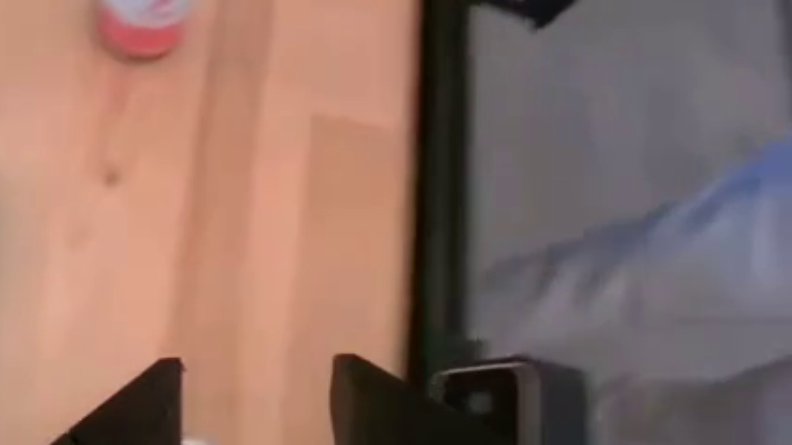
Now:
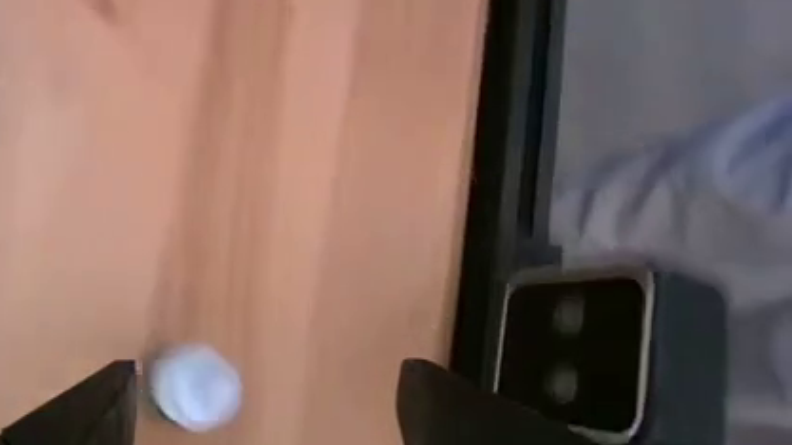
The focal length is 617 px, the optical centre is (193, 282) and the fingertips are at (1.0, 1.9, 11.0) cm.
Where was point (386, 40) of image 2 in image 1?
[330, 182]
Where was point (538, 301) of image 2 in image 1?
[457, 392]
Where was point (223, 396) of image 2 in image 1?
out of view
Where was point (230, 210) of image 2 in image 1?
[211, 325]
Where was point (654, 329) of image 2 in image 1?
[542, 415]
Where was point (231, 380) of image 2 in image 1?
out of view
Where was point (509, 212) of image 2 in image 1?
[438, 316]
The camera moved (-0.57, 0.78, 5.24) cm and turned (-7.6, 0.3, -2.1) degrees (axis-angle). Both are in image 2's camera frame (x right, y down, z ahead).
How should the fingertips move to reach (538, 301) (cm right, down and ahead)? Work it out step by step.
Same point in image 1: (457, 392)
Lens distortion: small
With the camera's turn undone = (457, 392) rotated by (7.6, -0.3, 2.1) degrees = (446, 318)
Disparity in x = 446 - 538 = -92 px
Pixels from centre = 446 - 193 = 253 px
Depth = (focal length * move right - pixels from centre * move ahead) / disparity = (617 * (-0.57) - 253 * 5.24) / (-92) = (-351.69 - 1325.72) / (-92) = -1677.41 / (-92) = 18.2 cm
Right of the camera = (x - centre x) * depth / focal length = (538 - 193) * 18.2 / 617 = 10.2 cm
Down from the camera = (y - centre y) * depth / focal length = (301 - 282) * 18.2 / 617 = 0.6 cm
Offset = (right, down, depth) - fingertips = (10.2, 0.6, 18.2) - (1.0, 1.9, 11.0) = (9.2, -1.3, 7.2) cm
Is that point where the fingertips would close? no
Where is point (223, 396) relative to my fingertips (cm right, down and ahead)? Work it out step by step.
Same point in image 1: out of view, so can't triangulate
Depth by eye: about 13.9 cm
Right of the camera = (x - centre x) * depth / focal length = (223 - 193) * 13.9 / 617 = 0.7 cm
Down from the camera = (y - centre y) * depth / focal length = (396 - 282) * 13.9 / 617 = 2.6 cm
Offset = (right, down, depth) - fingertips = (0.7, 2.6, 13.9) - (1.0, 1.9, 11.0) = (-0.3, 0.7, 2.9) cm
Is that point where the fingertips would close? no
